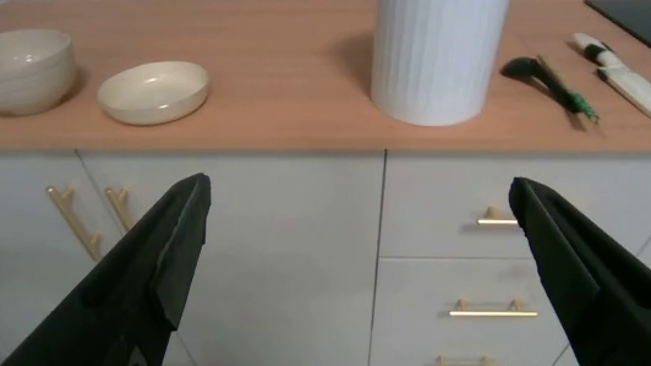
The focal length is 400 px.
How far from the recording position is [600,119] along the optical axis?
0.482 m

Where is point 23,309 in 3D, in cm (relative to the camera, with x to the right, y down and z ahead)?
(-62.5, 26.2, 83.0)

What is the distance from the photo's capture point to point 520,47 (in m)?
0.642

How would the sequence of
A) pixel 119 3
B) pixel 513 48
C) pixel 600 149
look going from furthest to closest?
pixel 119 3, pixel 513 48, pixel 600 149

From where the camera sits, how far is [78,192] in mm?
549

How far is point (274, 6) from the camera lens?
0.821 metres

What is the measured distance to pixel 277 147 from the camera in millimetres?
460

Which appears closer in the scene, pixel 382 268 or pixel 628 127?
pixel 628 127

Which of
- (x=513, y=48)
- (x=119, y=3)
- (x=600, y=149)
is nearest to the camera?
(x=600, y=149)

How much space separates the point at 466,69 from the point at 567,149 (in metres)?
0.156

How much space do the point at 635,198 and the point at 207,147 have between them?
0.552 meters

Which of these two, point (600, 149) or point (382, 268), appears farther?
point (382, 268)

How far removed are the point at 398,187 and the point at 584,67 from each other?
0.346m

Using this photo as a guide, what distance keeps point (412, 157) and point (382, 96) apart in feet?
0.269

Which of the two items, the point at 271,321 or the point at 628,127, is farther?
the point at 271,321

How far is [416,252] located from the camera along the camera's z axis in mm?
614

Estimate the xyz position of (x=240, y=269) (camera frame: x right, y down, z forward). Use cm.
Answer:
(-14.1, 14.4, 66.5)

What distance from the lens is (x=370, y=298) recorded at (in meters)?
0.709

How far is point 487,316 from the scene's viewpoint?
27.64 inches

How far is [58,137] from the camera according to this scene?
462mm

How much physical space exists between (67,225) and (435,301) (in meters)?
0.611

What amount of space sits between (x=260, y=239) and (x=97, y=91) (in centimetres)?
29.9

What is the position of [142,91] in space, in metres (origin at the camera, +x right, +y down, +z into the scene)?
(-0.243, -0.122, 0.541)
